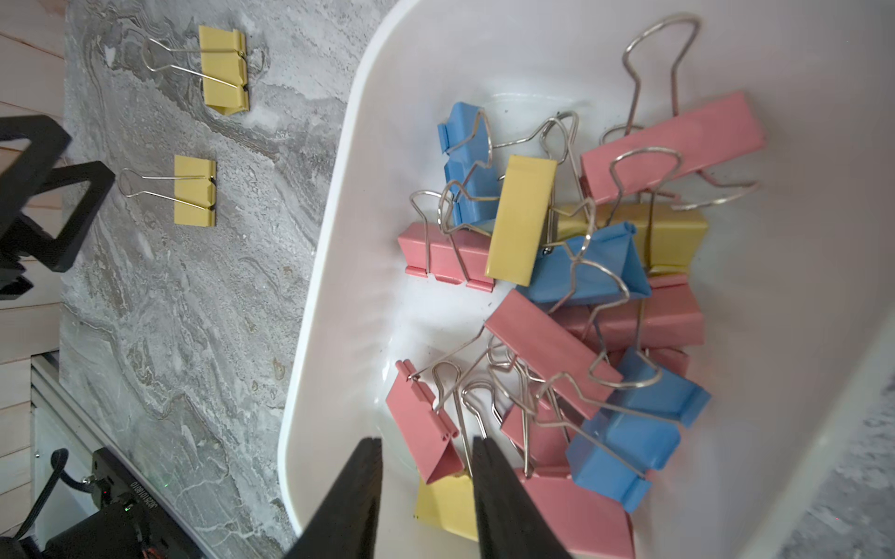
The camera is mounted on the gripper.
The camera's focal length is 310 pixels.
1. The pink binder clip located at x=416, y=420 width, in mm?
The pink binder clip located at x=416, y=420: about 24 millimetres.
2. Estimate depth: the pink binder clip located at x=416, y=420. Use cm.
Its depth is about 14.9 centimetres.
